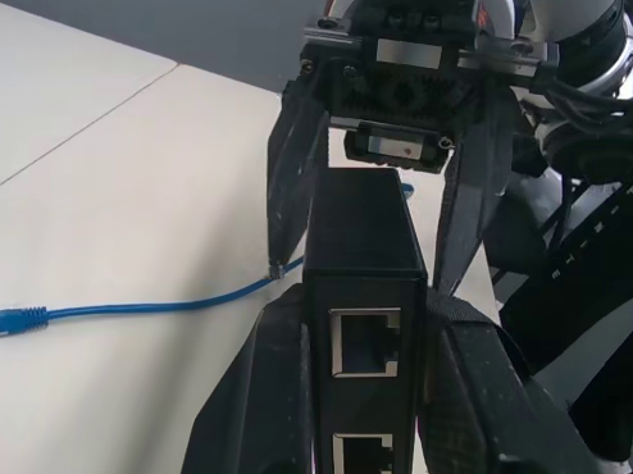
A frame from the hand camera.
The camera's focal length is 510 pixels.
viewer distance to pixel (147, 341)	274 millimetres.
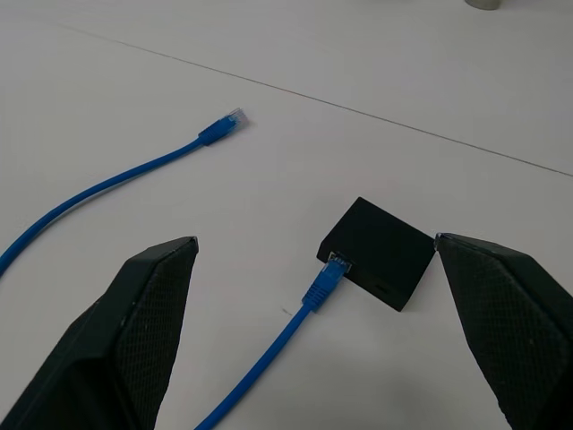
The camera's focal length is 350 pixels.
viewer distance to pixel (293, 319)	170 millimetres.
